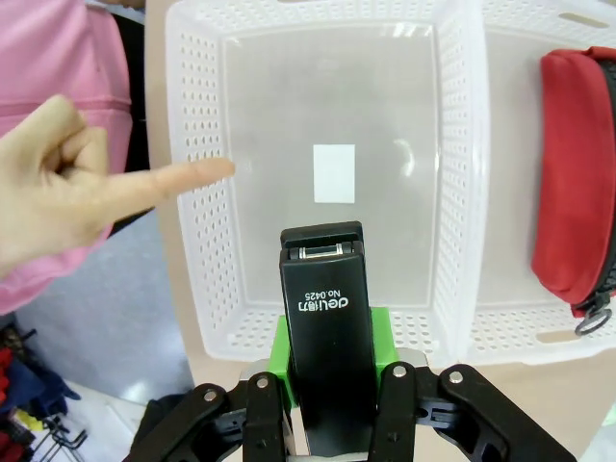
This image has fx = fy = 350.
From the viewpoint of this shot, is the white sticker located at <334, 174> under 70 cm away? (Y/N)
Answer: Y
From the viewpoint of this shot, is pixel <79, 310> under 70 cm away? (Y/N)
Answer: N
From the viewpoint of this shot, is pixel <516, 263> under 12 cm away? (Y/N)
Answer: N
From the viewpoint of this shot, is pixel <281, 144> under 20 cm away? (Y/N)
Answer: N
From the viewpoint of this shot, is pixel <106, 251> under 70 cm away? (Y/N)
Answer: N
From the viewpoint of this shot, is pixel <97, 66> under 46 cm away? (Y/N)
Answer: Y
